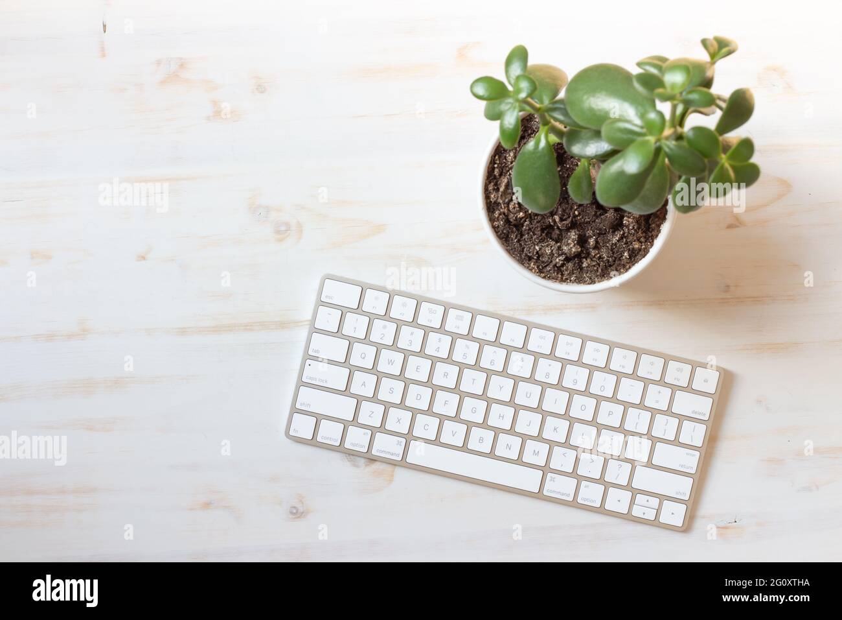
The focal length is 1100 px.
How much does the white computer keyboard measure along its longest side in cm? 27.8 centimeters.
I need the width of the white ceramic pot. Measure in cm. 10.5 centimeters.
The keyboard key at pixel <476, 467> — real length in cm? 9.2 centimeters.
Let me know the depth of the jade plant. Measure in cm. 56.3 centimeters.
